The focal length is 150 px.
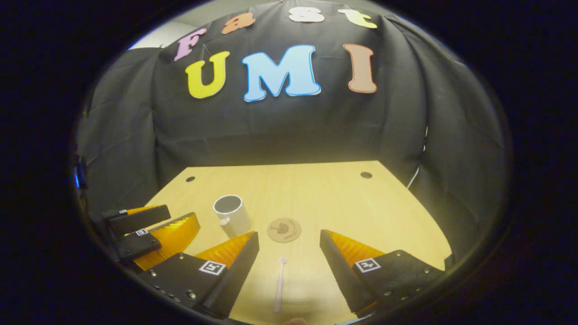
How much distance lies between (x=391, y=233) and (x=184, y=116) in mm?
1130

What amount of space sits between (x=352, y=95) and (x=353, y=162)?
361 millimetres

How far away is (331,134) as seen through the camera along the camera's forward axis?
2.050 ft

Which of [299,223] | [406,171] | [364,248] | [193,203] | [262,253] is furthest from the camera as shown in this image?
[406,171]

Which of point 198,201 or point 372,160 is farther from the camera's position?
point 372,160

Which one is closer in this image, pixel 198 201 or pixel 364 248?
pixel 364 248

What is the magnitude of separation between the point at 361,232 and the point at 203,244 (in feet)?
1.268

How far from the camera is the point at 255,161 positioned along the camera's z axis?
74.5 cm

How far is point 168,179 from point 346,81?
1.477m

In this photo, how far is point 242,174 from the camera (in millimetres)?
644

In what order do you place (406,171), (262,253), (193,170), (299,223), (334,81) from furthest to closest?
(193,170) → (406,171) → (334,81) → (299,223) → (262,253)

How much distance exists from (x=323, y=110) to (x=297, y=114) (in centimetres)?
11.2

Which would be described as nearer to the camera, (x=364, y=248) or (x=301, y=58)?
(x=364, y=248)

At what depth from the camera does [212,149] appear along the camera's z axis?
74.4 centimetres

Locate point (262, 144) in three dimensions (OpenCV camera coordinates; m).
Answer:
(-0.136, -0.128, 0.693)

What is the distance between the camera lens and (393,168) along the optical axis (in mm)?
632

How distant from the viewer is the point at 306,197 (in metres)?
0.449

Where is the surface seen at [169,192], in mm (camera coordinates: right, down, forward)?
(-596, 141, 521)

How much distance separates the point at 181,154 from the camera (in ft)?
2.600

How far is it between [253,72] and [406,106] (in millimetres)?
758

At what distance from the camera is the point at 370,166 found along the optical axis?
61.5 centimetres

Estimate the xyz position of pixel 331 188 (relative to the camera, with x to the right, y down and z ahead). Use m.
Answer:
(0.143, 0.081, 0.487)

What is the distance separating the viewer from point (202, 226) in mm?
326
